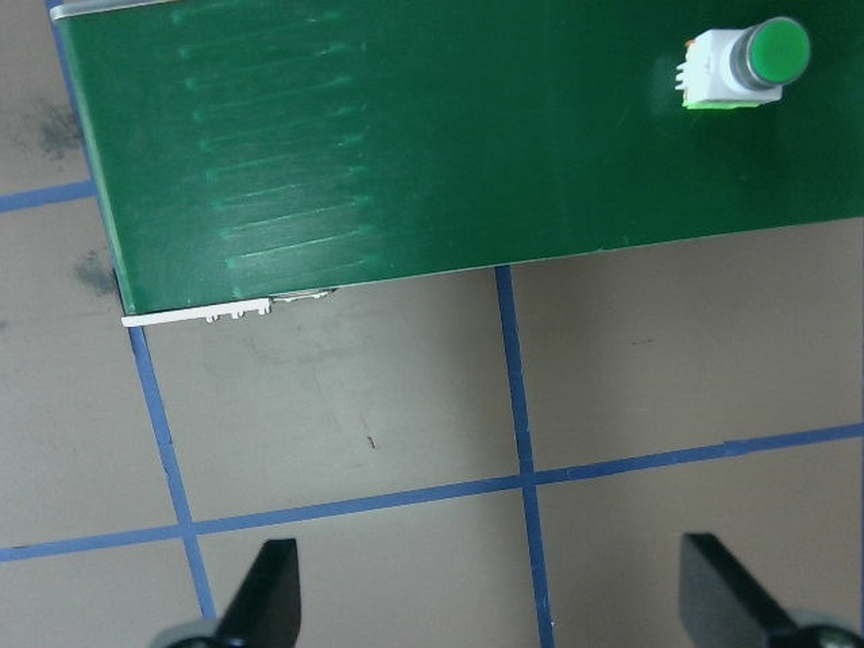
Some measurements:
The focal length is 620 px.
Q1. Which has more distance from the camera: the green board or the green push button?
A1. The green board.

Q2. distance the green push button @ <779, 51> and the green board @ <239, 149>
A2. Approximately 0.256 m.

